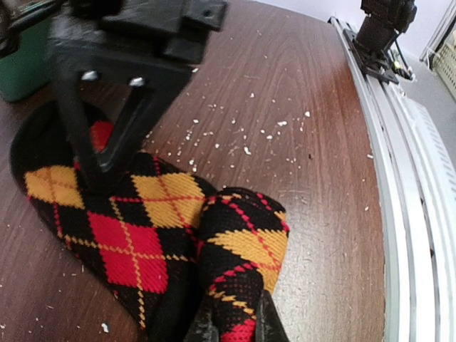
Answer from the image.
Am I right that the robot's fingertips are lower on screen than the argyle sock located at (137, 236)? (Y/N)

Y

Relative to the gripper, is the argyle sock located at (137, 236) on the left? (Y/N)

Y

